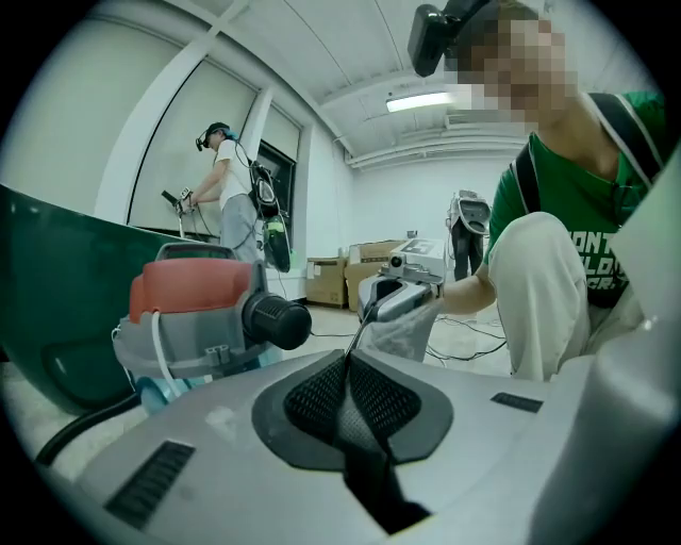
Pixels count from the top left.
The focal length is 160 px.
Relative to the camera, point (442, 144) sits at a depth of 2022 millimetres.
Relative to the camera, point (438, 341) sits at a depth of 830 millimetres.
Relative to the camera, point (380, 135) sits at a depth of 2344 millimetres.
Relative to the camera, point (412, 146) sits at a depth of 2196 millimetres.
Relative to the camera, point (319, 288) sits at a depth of 1714 millimetres.
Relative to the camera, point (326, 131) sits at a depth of 2156 millimetres.
